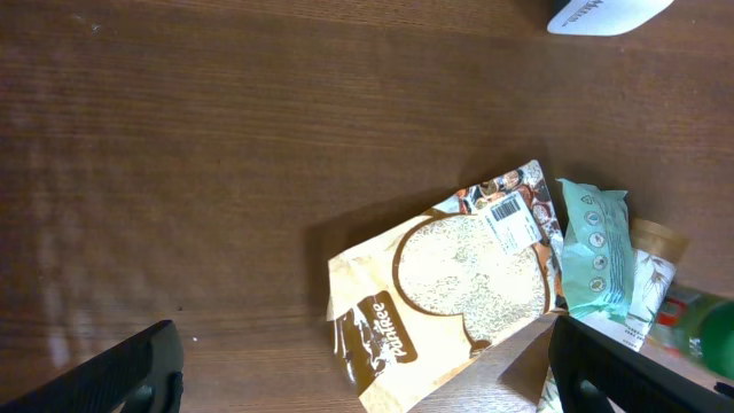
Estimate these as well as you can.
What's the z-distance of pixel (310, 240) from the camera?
32.3 cm.
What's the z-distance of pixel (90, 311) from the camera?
29.9 cm.
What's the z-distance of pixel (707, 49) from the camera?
37.3 cm.
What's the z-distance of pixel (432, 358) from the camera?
32.0 cm.
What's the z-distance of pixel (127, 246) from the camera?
30.1 cm.
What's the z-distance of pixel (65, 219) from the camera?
29.3 cm.
